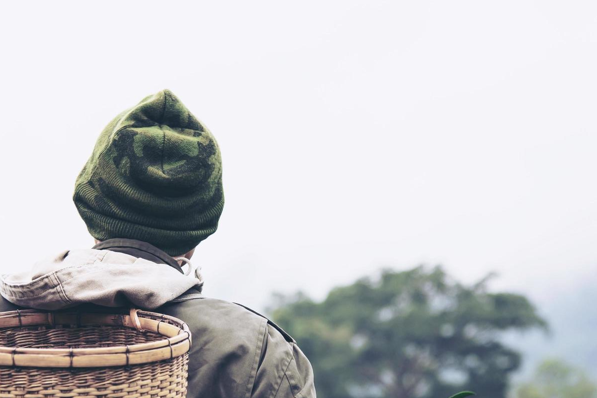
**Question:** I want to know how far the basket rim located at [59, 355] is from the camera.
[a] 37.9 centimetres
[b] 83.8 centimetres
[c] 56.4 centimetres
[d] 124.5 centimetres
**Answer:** [d] 124.5 centimetres

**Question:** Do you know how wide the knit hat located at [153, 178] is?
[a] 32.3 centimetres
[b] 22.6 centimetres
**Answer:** [b] 22.6 centimetres

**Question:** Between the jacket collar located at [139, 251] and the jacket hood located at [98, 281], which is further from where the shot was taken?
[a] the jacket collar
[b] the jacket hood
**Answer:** [a] the jacket collar

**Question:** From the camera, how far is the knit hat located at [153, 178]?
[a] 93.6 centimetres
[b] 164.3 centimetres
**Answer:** [b] 164.3 centimetres

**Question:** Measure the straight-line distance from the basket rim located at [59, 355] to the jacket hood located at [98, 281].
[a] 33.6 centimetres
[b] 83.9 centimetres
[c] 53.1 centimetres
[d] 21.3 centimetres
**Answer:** [d] 21.3 centimetres

